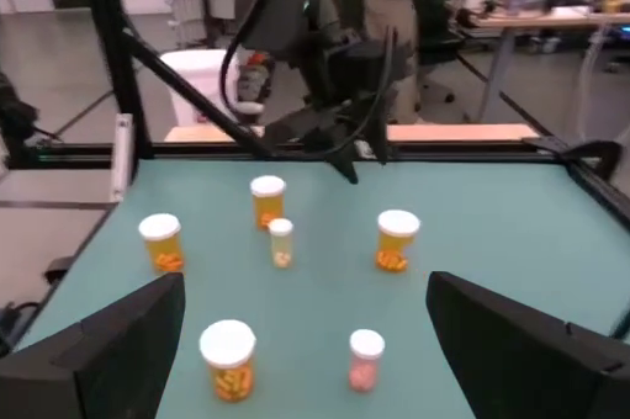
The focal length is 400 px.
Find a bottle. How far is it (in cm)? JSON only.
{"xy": [280, 227], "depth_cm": 47.2}
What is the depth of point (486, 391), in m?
0.082
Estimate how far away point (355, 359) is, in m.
0.339
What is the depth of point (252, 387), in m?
0.371
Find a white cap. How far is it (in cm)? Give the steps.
Position in the image: (228, 339)
Opposite edges: (200, 343), (254, 343)
Apparent size = 254 - 200 = 54 px
Physical size ~ 4.6 cm
Depth = focal length * physical size / apparent size = 400 * 4.6 / 54 = 34.1 cm
